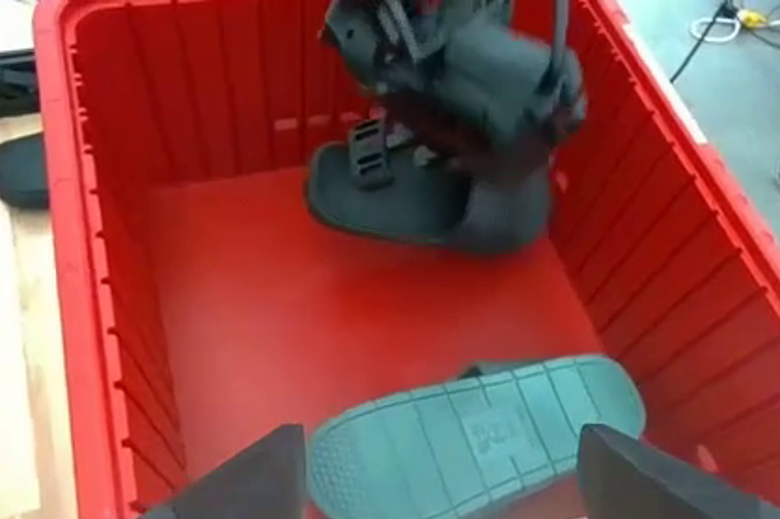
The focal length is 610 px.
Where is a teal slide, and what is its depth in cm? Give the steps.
Location: (433, 454)
Edge pixels: (453, 381), (497, 510)
Span in the image = sqrt((497 - 453)**2 + (510 - 381)**2) = 136 px
True span ~ 9.5 cm
Distance = focal length * true span / span in the image = 610 * 9.5 / 136 = 42.6 cm
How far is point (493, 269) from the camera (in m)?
0.601
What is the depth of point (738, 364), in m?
0.420
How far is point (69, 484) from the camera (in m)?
0.466
